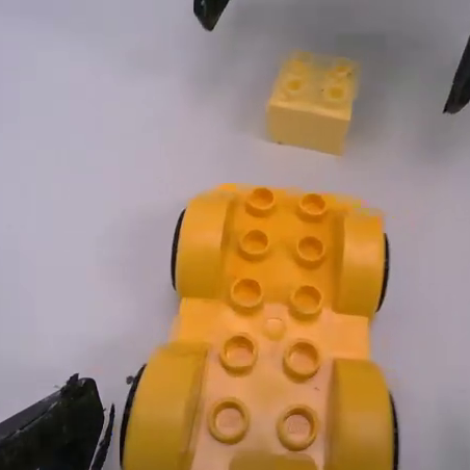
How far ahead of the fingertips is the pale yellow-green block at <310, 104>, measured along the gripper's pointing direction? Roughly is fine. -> 10 cm or so.
